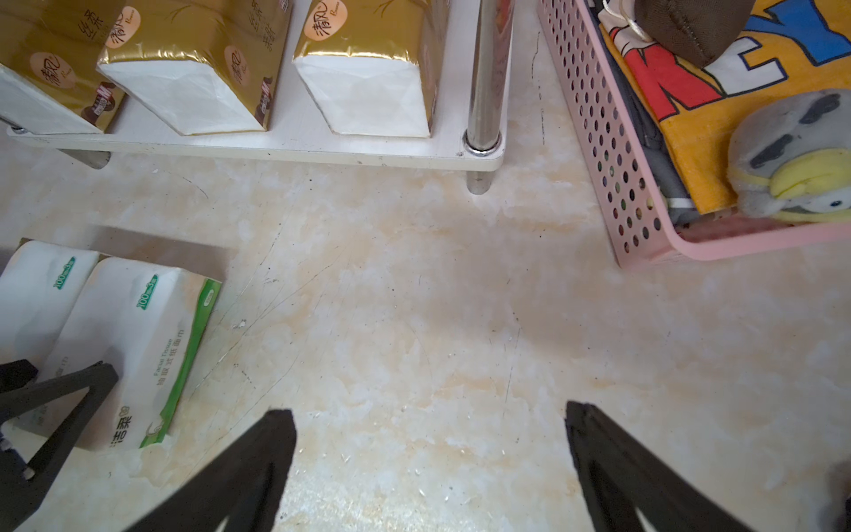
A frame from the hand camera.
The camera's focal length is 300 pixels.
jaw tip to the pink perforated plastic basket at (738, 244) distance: 220 mm
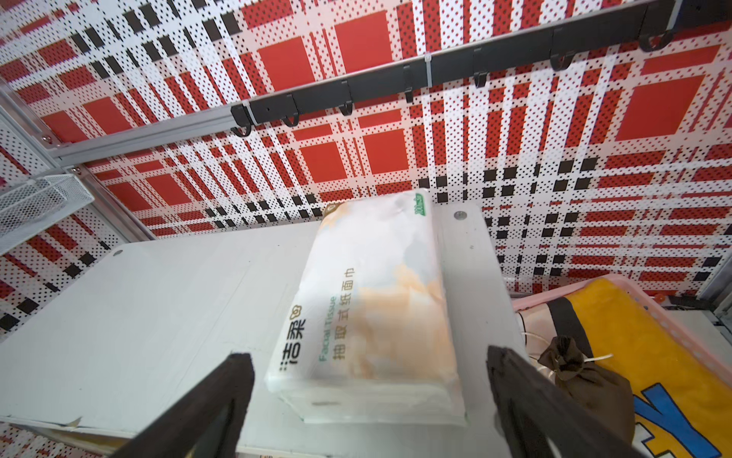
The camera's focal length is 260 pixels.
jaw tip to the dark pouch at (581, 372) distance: 381 mm
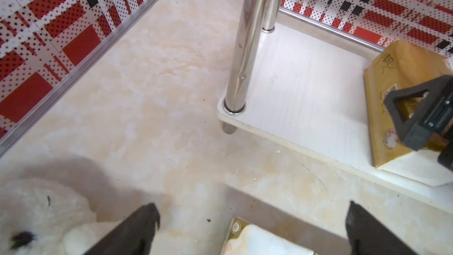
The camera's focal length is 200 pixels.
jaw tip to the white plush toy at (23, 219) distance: 199 mm
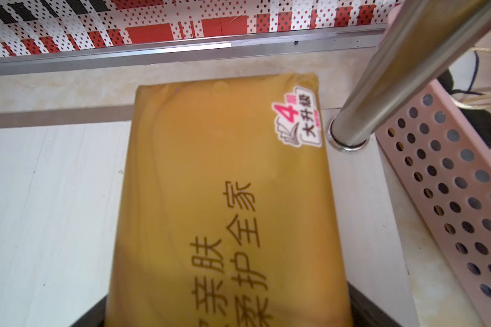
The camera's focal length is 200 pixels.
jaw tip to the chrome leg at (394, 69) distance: 123 mm
